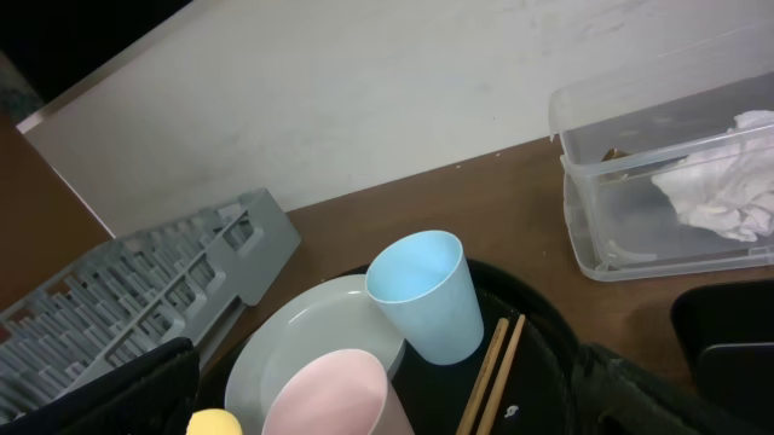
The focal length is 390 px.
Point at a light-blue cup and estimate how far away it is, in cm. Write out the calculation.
Pixel: (417, 277)
Endpoints: (406, 237), (441, 364)
Apparent size = sqrt((441 - 406)^2 + (364 - 237)^2) = 132 px
True size: about 10.1 cm
Distance from the camera = focal length * true size / apparent size = 390 * 10.1 / 132 = 29.8 cm
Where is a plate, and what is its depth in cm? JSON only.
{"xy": [331, 320], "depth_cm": 41.3}
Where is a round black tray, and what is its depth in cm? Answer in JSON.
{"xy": [433, 387], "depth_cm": 29.3}
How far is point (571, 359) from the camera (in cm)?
25.3
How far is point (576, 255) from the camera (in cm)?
33.1
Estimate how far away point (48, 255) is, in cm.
86.6
